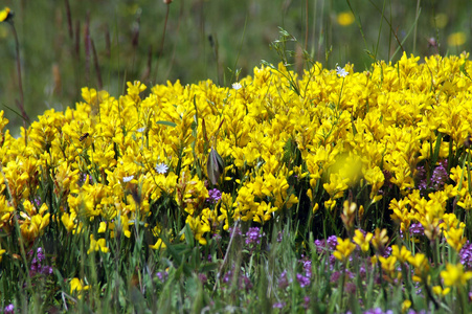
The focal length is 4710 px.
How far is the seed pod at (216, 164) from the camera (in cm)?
480.1
